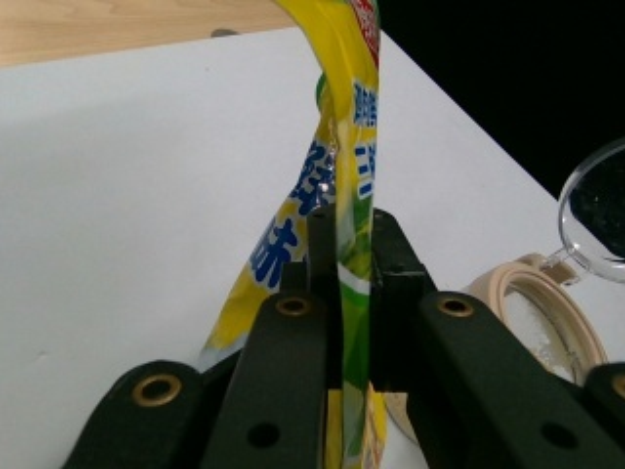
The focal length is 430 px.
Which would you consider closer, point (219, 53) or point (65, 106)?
point (65, 106)

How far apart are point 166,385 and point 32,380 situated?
0.496 feet

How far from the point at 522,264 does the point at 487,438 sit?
192mm

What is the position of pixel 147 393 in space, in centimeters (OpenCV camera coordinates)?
(-2.3, 2.3, 6.0)

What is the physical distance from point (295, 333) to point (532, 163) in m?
0.894

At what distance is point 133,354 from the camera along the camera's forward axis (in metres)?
0.197

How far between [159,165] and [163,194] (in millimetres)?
23

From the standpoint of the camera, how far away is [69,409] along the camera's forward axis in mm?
173

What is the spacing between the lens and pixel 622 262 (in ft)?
0.728

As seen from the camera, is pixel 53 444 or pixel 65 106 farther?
pixel 65 106

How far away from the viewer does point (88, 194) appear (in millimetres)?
230

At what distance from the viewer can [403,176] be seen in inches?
15.32

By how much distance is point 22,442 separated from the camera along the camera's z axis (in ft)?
0.525

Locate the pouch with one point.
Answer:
[350, 196]

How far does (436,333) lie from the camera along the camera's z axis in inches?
2.71

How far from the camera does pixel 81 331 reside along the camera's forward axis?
0.191 metres

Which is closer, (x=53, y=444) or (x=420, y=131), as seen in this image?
(x=53, y=444)

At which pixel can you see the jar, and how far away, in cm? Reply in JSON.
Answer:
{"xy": [528, 319], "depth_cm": 23.6}

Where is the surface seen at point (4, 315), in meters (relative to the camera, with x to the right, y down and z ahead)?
(-0.133, 0.035, 0.180)
